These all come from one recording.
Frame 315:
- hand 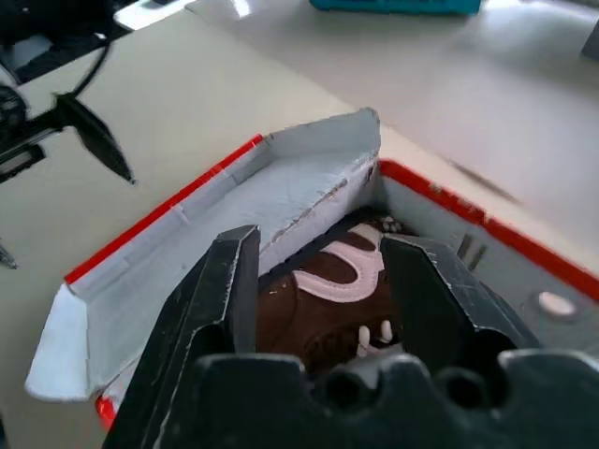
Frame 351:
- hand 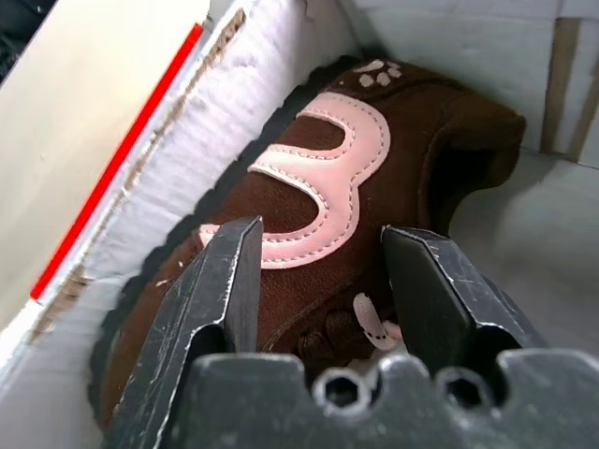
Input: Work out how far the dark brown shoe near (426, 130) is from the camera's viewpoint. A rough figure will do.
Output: 11 cm.
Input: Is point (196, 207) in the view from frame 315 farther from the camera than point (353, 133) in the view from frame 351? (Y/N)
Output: Y.
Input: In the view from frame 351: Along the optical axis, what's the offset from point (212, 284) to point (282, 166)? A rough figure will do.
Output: 5 cm.
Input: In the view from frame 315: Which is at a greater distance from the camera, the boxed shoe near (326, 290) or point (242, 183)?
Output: Point (242, 183).
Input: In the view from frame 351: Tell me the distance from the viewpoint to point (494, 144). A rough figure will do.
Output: 11 cm.
